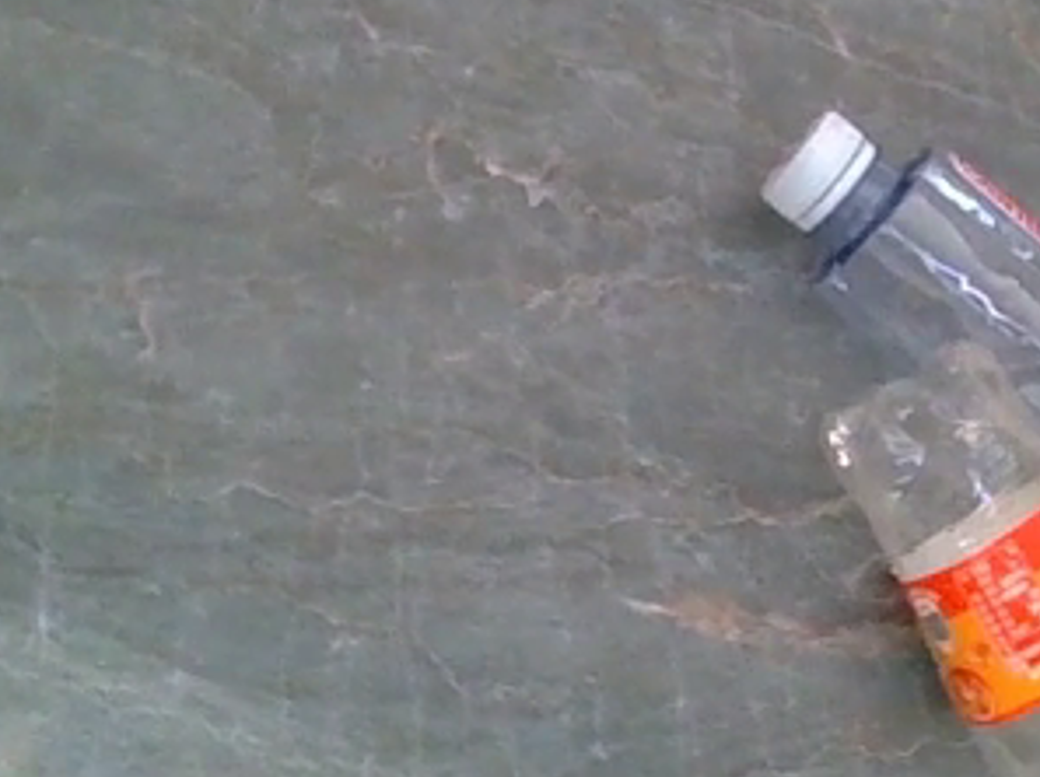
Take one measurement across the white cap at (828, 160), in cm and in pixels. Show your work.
Physical span ~ 3.1 cm
Endpoints: (783, 213), (857, 129)
Span in the image = sqrt((857 - 783)**2 + (213 - 129)**2) = 112 px
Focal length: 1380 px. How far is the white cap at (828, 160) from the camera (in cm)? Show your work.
Depth = focal length * physical span / span in the image = 1380 * 3.1 / 112 = 38.2 cm
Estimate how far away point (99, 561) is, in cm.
28.7
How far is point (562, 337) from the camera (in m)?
0.363
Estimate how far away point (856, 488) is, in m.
0.342
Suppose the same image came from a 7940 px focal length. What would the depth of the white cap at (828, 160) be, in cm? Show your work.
Depth = focal length * physical span / span in the image = 7940 * 3.1 / 112 = 219.8 cm
